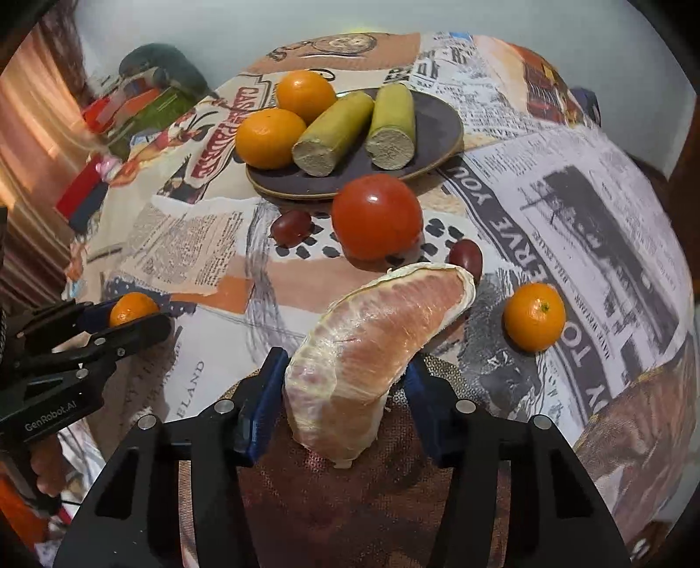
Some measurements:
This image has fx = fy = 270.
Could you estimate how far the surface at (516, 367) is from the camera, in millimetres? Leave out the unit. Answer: 111
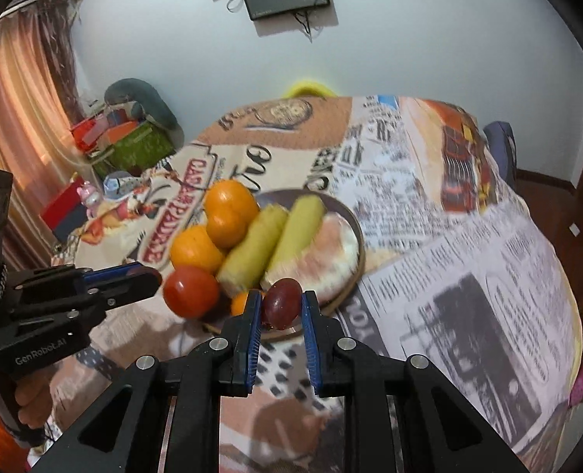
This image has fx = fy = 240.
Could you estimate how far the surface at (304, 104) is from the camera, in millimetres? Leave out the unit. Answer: 512
